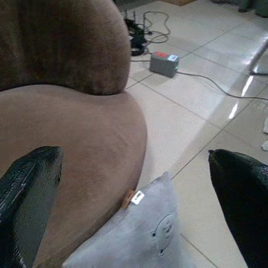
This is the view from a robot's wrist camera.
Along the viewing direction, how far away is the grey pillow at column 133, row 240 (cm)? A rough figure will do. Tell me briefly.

Looks like 43 cm.

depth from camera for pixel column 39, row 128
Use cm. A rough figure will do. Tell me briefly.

Roughly 53 cm.

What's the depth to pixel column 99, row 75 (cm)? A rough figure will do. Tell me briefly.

I'd say 63 cm.

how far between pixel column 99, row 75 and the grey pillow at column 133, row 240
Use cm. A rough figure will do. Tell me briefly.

Best guess: 43 cm.

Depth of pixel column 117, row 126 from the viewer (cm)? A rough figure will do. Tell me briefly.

Close to 58 cm.

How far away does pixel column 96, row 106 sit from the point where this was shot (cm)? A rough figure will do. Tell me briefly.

I'd estimate 62 cm.

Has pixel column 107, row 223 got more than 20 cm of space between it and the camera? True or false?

true

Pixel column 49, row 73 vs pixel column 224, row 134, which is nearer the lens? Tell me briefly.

Pixel column 49, row 73 is in front.

